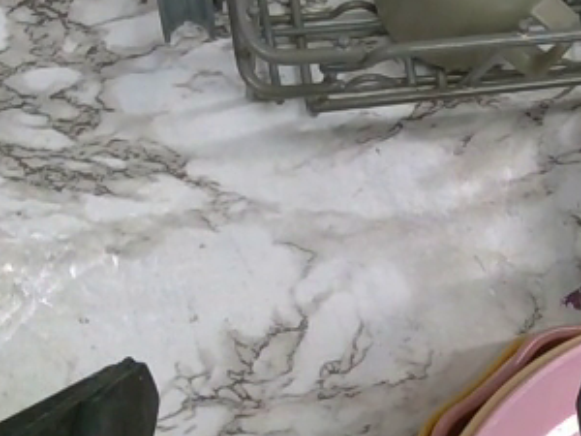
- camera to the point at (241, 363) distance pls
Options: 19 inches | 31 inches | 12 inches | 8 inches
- 12 inches
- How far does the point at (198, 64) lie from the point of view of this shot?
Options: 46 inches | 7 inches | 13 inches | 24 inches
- 13 inches
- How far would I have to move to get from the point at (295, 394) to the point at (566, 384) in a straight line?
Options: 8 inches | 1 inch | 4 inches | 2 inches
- 4 inches
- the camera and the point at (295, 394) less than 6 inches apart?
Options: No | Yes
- No
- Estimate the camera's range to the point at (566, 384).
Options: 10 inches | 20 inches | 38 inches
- 10 inches
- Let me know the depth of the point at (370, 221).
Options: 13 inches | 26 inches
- 13 inches
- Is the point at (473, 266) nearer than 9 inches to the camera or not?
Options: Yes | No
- No
